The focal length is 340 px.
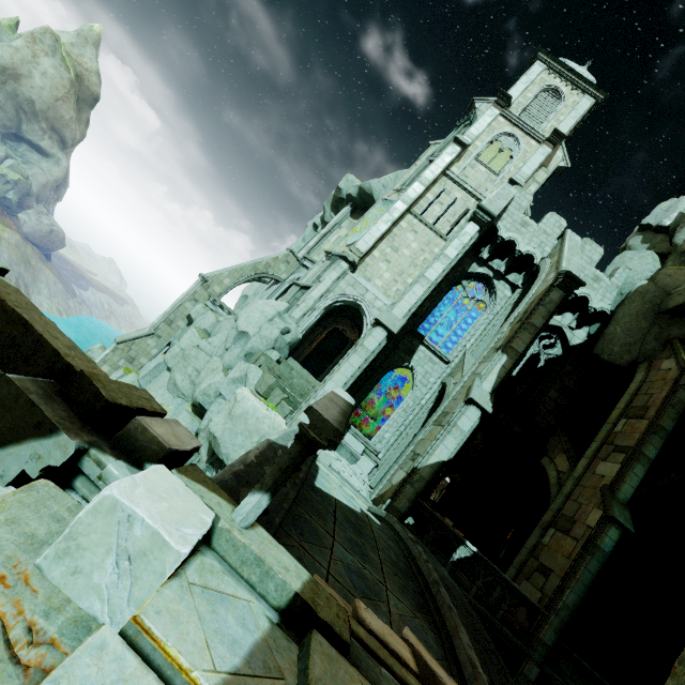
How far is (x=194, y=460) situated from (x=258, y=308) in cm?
756

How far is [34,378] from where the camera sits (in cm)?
247

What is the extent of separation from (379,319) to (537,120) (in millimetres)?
21377

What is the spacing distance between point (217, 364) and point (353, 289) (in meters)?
7.99

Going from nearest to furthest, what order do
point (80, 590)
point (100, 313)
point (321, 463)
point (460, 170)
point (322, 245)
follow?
point (80, 590) → point (321, 463) → point (460, 170) → point (322, 245) → point (100, 313)

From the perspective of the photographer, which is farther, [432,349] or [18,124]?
[18,124]

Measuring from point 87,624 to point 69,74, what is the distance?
67.8 meters

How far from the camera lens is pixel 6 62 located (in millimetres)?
40812

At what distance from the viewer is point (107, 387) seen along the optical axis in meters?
2.64

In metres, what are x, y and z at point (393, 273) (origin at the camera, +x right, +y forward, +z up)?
(2.87, 19.36, 3.90)

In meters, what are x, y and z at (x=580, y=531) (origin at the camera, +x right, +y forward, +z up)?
(8.25, 11.86, -6.54)

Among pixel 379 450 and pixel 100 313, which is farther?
pixel 100 313

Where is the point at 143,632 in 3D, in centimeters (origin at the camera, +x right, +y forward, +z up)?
(-79, 137, -116)

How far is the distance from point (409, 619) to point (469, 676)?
2.58 feet

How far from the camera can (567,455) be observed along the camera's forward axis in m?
15.2

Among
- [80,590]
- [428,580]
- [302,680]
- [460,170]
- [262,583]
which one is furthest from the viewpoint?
[460,170]

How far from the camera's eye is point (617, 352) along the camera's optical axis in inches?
640

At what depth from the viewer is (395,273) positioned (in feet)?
63.6

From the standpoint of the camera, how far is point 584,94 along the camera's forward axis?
2342 cm

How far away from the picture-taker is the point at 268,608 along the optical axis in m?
2.25

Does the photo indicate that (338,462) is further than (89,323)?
No

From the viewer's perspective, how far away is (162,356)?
794 inches

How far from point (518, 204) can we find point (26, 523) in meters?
22.5
